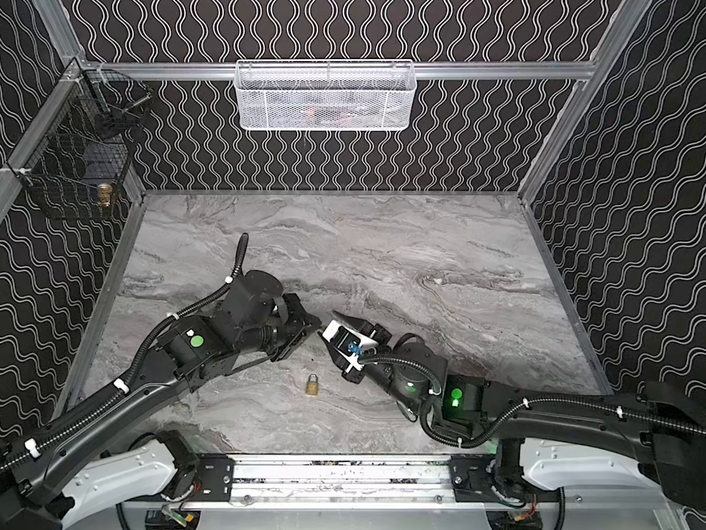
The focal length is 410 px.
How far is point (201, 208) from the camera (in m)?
1.192
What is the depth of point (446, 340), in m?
0.933
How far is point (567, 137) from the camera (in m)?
1.063
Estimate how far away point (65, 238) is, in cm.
90.7
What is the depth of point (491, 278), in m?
1.040
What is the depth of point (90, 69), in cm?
92.8
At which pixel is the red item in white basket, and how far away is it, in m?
(312, 111), 0.971 m
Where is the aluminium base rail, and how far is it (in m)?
(289, 483), 0.768 m
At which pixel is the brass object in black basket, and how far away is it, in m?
(104, 188), 0.823 m
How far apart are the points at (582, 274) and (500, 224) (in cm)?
23.6
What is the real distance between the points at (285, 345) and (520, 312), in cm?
63.8
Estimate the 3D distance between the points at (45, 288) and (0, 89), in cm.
38.7
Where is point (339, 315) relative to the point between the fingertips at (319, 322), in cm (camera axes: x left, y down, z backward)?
-3.5, -1.8, 2.6
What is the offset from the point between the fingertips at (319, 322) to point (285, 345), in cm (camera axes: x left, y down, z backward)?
5.5, 1.7, 8.5
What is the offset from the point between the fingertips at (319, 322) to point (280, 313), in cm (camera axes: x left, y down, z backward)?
6.3, -3.1, 8.3
